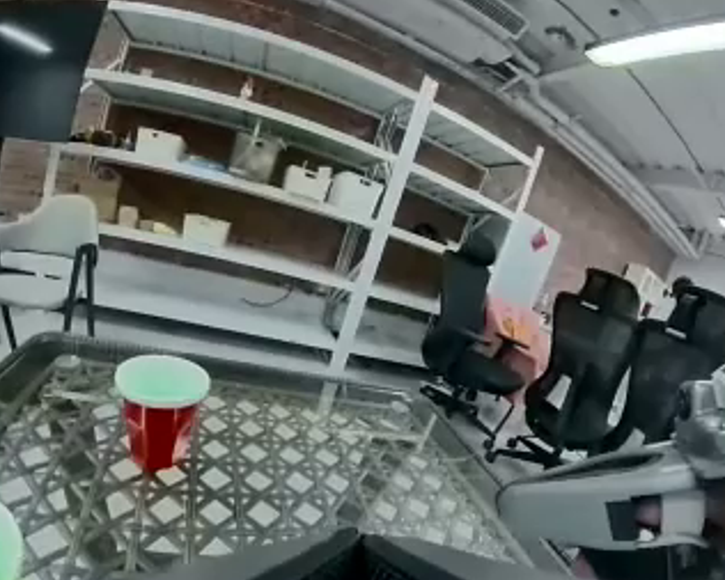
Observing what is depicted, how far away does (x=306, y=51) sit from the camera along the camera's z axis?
1.859 metres

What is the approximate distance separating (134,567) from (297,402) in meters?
0.310

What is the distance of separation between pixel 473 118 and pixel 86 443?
11.131 feet

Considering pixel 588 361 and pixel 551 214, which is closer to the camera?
pixel 588 361

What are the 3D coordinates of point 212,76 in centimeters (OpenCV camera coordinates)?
(-104.5, -157.1, 227.6)

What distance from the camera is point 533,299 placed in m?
2.810

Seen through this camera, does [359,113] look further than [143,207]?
Yes

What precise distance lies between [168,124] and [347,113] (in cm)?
129.4

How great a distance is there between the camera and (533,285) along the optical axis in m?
2.776

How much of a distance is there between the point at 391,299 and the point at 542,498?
7.698 ft

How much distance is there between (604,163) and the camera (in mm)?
3172

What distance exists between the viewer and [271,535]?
23.2 cm

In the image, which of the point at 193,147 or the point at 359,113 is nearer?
the point at 193,147

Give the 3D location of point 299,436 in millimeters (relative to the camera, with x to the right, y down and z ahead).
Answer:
(-76, 174, 384)

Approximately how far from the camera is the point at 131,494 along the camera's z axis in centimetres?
21.8

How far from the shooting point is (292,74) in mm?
2307

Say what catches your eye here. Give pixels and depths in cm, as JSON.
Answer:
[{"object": "red cup", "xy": [164, 411], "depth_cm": 22.7}]

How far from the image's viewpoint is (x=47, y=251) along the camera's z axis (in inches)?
47.25
